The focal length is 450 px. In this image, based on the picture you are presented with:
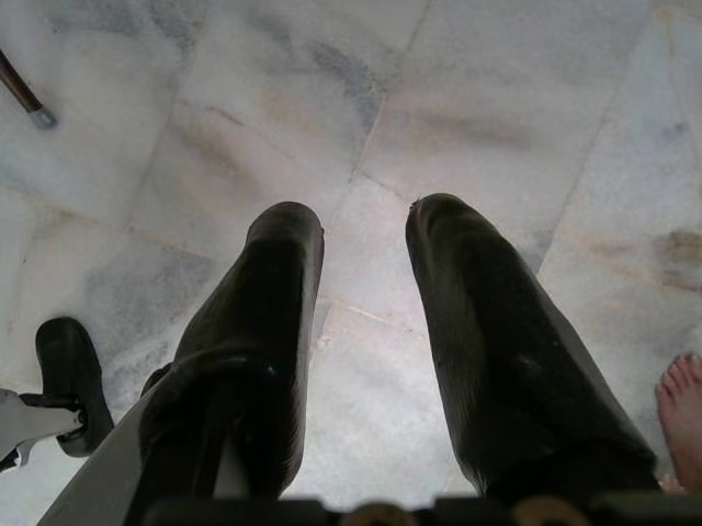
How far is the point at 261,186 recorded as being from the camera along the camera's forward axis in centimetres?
66.6

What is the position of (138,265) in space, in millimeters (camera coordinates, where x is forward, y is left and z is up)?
(650, 308, -11)

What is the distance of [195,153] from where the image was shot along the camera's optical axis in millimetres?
658

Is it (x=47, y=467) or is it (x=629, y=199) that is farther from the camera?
(x=629, y=199)

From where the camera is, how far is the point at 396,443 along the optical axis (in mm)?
688

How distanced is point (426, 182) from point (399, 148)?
66 millimetres

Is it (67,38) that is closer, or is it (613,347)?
(67,38)

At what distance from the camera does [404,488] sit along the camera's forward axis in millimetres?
690

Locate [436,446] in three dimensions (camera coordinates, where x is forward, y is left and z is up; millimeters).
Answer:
(693, -136, -295)

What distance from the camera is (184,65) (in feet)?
2.159

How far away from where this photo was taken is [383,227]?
68.2 cm

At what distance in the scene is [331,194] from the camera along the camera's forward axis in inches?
26.61

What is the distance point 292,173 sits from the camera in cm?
67.0

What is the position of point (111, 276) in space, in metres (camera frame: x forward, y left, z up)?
(0.647, 0.347, -0.027)

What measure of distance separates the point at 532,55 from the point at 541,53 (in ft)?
0.050

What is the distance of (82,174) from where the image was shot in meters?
0.643

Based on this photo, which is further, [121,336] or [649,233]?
[649,233]

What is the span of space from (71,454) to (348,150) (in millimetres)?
584

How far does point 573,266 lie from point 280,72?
0.553 m

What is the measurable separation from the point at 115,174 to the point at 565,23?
0.737m

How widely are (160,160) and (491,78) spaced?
52.4cm
